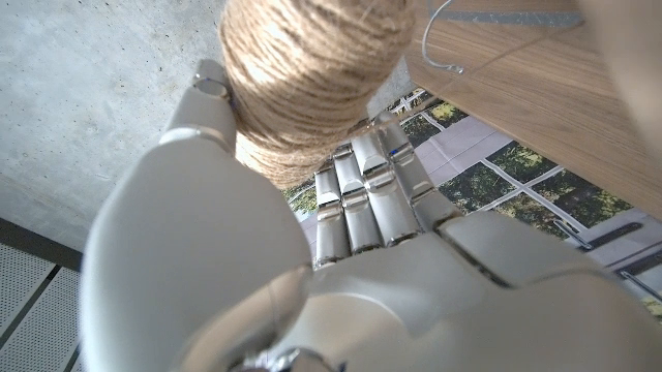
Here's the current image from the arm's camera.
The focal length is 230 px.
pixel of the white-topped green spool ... Not found
pixel of the spool ... (x=310, y=72)
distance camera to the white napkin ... White napkin not found
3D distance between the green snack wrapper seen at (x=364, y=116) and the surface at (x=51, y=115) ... No green snack wrapper visible
